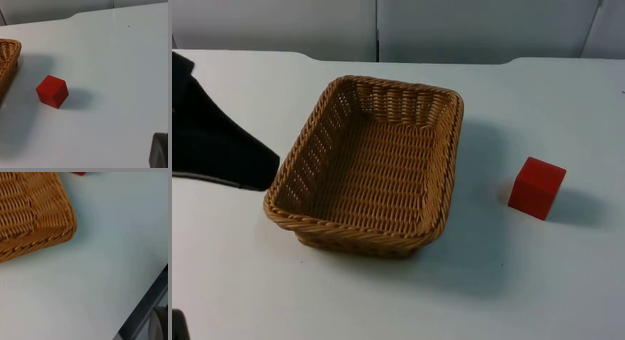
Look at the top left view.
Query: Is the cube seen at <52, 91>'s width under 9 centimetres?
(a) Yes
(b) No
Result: a
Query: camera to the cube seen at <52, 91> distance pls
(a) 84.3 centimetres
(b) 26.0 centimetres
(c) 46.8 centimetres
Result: c
